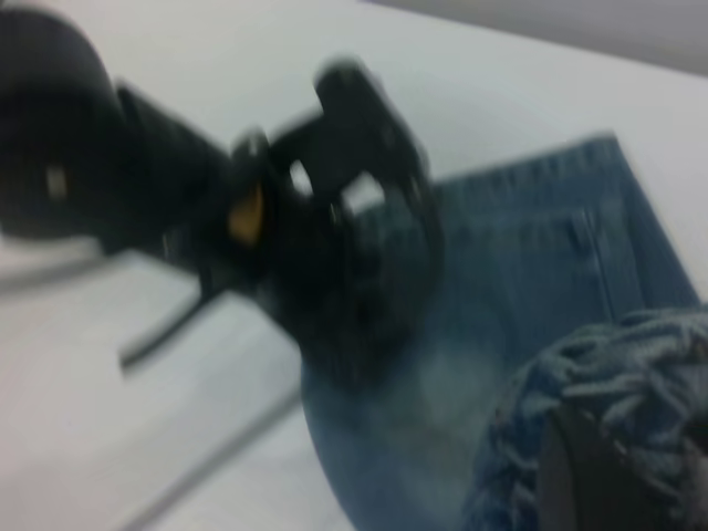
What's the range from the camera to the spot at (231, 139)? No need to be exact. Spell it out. twenty-two inches
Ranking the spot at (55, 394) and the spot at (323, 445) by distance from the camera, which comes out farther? the spot at (55, 394)
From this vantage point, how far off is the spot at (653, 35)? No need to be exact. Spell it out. eighteen inches
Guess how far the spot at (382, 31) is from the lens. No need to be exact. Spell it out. twenty-one inches
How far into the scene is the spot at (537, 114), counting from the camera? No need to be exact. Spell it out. eighteen inches
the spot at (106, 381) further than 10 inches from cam yes
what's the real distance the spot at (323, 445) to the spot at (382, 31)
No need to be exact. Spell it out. thirteen inches
